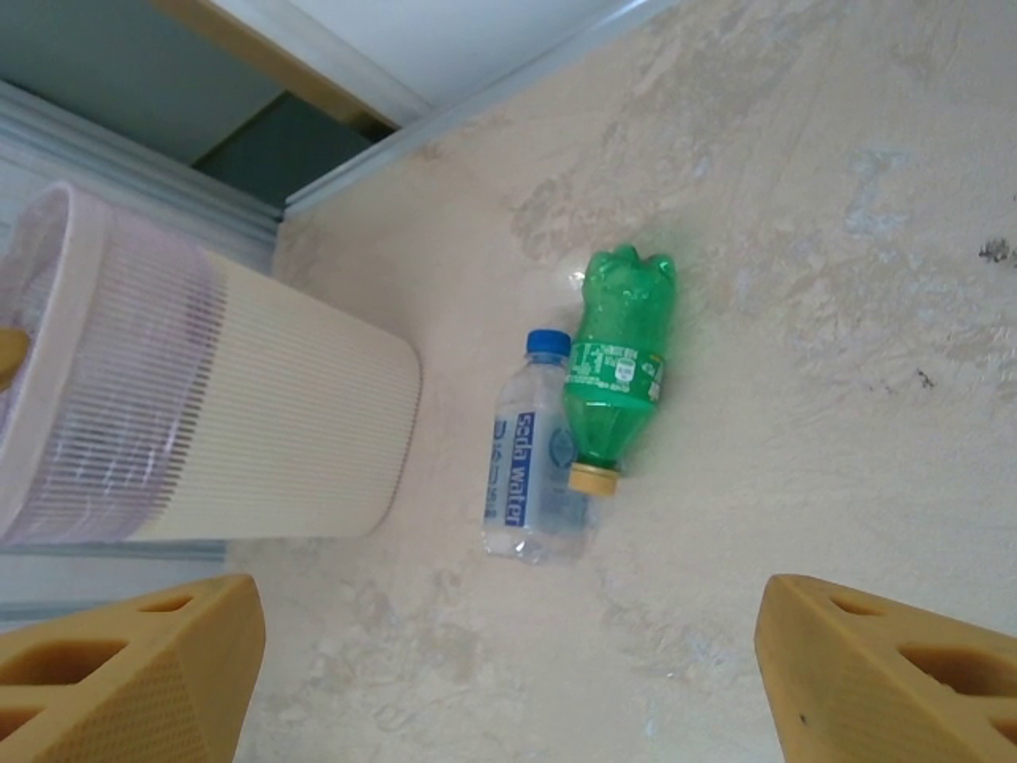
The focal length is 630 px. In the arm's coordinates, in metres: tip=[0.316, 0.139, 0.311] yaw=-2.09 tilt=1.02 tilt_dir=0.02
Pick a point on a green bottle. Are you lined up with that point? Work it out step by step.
Green bottle: at (617, 374)
Spot straight below the gripper: (904, 605)
Offset right in the image ≈ -0.119 m
Offset up in the image ≈ 0.134 m
Image right, in the arm's axes = (cos(yaw), sin(yaw)) = (cos(-2.09), sin(-2.09)) = (-0.496, -0.868)
Image up, in the arm's axes = (-sin(yaw), cos(yaw)) = (0.868, -0.496)
Move = offset right × image right + offset up × image up = -0.119 × (-0.496, -0.868) + 0.134 × (0.868, -0.496) = (0.175, 0.037) m
New position = tip + move = (0.316, 0.139) + (0.175, 0.037) = (0.491, 0.176) m
Distance to move = √(0.175² + 0.037²) = 0.179 m
Lined up (within 0.02 m)? 0.179 ≥ 0.02, so no
